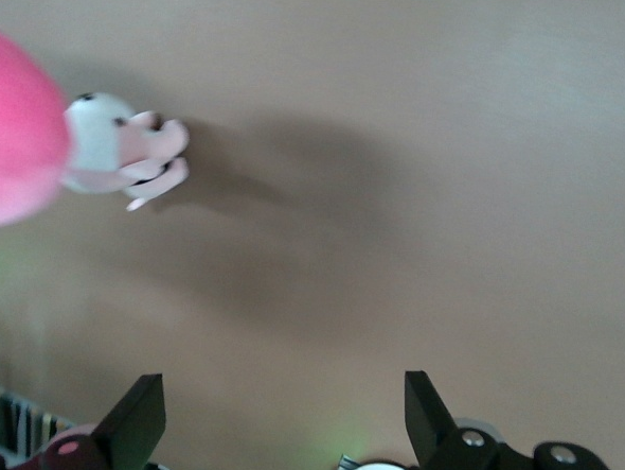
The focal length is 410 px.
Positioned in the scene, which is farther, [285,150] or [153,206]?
[153,206]

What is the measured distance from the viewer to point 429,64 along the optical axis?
47.7 cm

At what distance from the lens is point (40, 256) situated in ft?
2.409

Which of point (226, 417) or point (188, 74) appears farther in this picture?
point (226, 417)

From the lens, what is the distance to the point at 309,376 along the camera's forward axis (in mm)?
656

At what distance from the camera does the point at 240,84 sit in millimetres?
543

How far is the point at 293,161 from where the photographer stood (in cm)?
55.6

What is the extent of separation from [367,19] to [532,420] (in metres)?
0.582

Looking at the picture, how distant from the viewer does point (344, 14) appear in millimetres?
485

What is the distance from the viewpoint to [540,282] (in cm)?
51.9

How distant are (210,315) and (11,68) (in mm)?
478

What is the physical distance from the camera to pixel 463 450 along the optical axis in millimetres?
100

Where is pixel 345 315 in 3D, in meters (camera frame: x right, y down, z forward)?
(0.049, 0.119, 0.606)

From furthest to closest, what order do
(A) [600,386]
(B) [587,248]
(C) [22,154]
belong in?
1. (A) [600,386]
2. (B) [587,248]
3. (C) [22,154]

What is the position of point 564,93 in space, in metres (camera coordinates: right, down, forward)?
(0.280, -0.157, 0.451)

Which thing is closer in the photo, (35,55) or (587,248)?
(587,248)

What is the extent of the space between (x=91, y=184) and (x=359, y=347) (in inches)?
16.70

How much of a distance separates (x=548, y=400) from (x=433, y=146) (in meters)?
0.384

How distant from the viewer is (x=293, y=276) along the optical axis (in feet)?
1.998

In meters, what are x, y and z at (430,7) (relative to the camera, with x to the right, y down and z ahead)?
(0.134, -0.258, 0.459)

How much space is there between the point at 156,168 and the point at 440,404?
50.3 centimetres

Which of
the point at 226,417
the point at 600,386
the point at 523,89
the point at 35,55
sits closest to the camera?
the point at 523,89

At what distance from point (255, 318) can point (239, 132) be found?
0.944 feet
